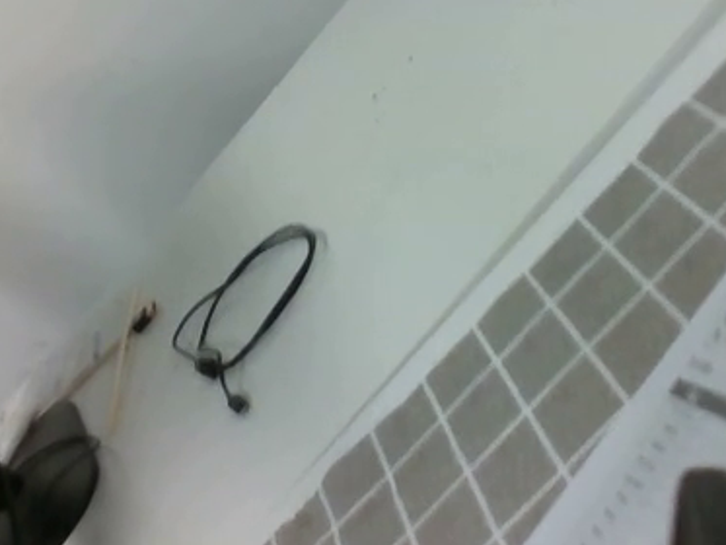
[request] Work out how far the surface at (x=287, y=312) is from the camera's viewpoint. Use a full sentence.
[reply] Measured from the camera, the surface at (x=287, y=312) is 82.2 cm away.
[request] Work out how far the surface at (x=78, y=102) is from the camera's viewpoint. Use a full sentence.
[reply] Measured from the camera, the surface at (x=78, y=102) is 124.4 cm away.
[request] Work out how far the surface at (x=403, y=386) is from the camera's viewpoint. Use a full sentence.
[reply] Measured from the camera, the surface at (x=403, y=386) is 63.9 cm away.
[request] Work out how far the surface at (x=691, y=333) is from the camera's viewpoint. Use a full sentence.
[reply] Measured from the camera, the surface at (x=691, y=333) is 48.1 cm away.
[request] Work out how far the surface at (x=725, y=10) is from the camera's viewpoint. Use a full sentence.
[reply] Measured from the camera, the surface at (x=725, y=10) is 63.6 cm away.
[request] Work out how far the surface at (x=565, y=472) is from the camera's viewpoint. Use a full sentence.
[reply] Measured from the camera, the surface at (x=565, y=472) is 49.2 cm away.
